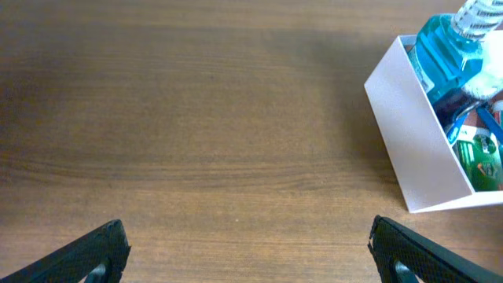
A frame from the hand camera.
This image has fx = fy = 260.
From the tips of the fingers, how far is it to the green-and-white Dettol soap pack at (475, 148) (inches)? Around 13.5 inches.
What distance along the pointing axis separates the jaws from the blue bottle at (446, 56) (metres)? Around 0.189 metres.
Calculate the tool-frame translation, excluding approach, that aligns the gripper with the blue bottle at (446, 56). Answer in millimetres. 190 millimetres to the right / 39 millimetres up.
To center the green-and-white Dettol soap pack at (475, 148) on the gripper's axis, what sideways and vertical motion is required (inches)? 10.6 inches to the right / 2.7 inches down.
